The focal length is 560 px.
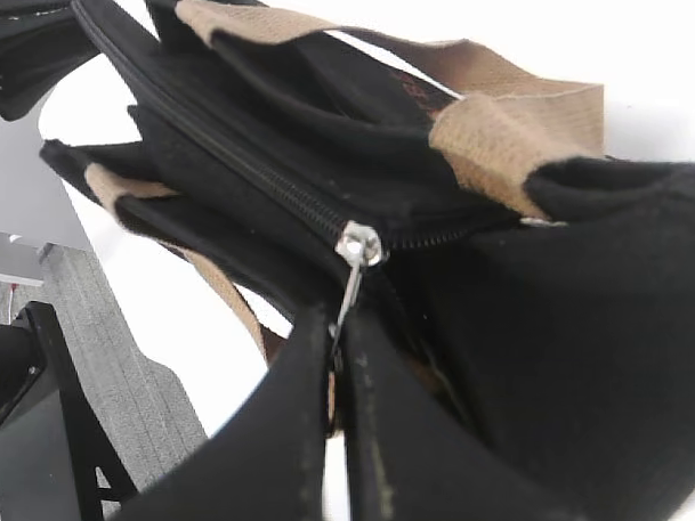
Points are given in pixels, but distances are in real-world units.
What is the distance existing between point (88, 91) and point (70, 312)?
1400mm

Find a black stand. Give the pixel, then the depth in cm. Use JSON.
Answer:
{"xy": [32, 439], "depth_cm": 54.9}

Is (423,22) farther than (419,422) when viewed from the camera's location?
Yes

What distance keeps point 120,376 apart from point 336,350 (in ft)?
5.543

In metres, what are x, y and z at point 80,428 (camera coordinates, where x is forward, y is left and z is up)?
(0.527, 0.247, -0.155)

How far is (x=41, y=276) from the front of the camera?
6.493 feet

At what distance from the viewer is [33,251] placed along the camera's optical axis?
198.8 cm

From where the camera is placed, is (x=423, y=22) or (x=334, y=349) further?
(x=423, y=22)

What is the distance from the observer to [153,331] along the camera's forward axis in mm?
490

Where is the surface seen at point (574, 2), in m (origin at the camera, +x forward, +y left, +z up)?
(0.313, -0.128, 0.145)

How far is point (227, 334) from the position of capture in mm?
433

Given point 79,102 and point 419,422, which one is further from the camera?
point 79,102

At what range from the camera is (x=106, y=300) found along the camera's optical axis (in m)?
1.744

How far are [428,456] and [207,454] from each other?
2.7 centimetres

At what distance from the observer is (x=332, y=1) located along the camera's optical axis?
1.411 feet

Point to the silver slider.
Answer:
(357, 245)

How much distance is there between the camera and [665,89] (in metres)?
0.278

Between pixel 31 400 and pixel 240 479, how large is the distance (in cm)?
58.8

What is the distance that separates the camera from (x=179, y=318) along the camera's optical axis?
18.56 inches
